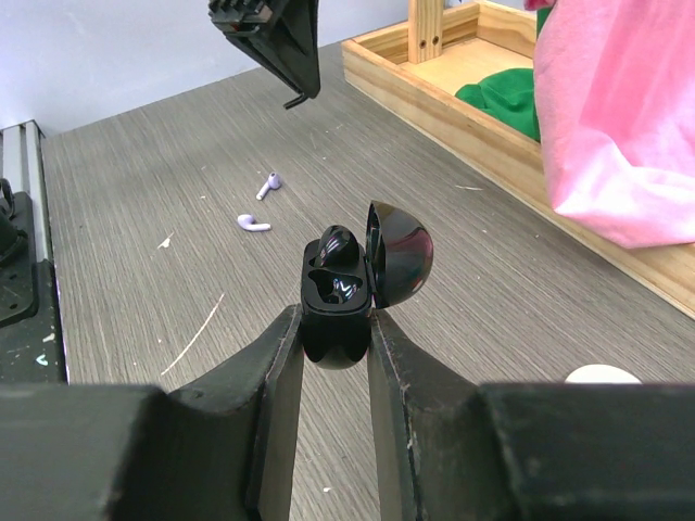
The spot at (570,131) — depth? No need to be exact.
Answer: 10 in.
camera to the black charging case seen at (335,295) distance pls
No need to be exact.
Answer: 5 in.
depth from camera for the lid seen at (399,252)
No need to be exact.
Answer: 5 in.
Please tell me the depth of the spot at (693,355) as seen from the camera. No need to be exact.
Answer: 11 in.
